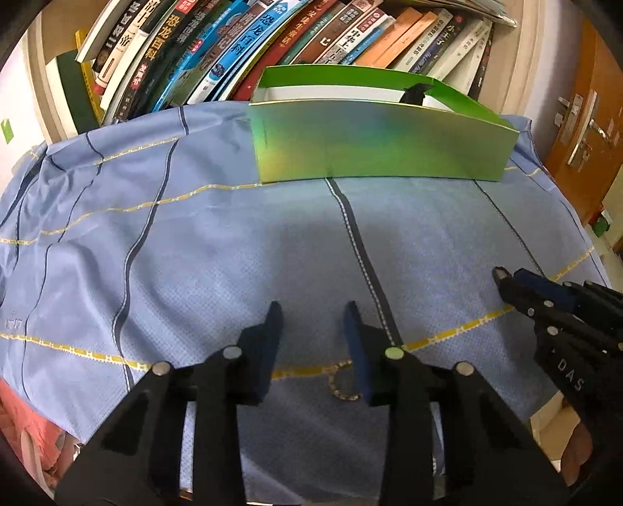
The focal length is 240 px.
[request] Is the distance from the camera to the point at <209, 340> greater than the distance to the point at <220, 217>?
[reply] no
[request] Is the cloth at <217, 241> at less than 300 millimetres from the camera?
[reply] yes
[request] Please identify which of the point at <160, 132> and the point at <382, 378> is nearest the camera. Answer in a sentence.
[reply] I'd say the point at <382, 378>.
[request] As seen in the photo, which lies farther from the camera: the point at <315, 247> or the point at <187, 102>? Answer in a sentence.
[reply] The point at <187, 102> is deeper.
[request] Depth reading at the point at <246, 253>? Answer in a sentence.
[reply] The point at <246, 253> sits about 153 millimetres away.
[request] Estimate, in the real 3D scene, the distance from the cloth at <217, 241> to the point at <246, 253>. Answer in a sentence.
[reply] It comes to 25 millimetres.
